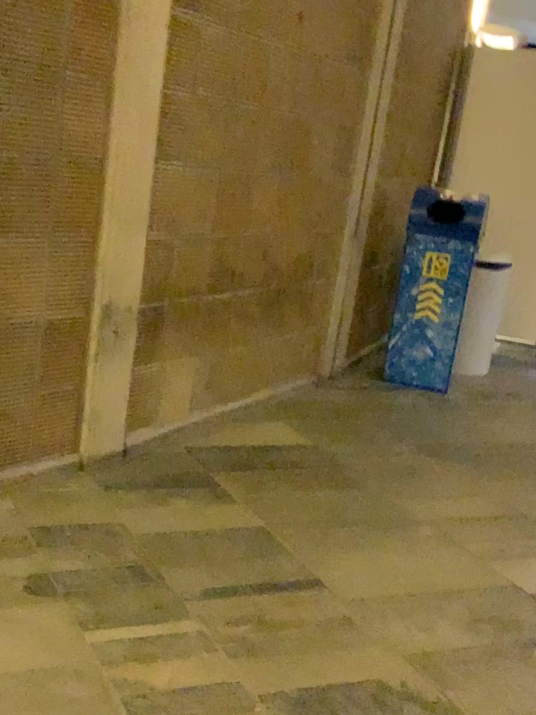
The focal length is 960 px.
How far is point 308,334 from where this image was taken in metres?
4.83

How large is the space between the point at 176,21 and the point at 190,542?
5.74 ft

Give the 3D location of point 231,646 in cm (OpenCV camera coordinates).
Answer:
(-9, 70, 233)

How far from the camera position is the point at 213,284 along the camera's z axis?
3905 mm

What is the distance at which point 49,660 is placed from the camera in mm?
2144

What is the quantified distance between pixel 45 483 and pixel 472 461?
1840 millimetres

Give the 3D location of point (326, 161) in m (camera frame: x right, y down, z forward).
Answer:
(0.28, -0.93, 4.57)

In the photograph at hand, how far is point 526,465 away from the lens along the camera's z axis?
13.5 ft

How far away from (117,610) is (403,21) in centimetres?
371

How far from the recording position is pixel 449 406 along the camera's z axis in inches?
195

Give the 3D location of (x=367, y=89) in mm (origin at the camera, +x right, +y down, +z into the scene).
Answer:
(492, -1328, 4799)

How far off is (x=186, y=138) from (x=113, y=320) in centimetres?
73

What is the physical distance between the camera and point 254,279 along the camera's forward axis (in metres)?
4.21

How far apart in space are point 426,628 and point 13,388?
1457mm

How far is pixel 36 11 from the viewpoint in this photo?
2.75 m

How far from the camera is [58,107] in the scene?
2905 millimetres

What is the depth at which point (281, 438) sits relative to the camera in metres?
3.98
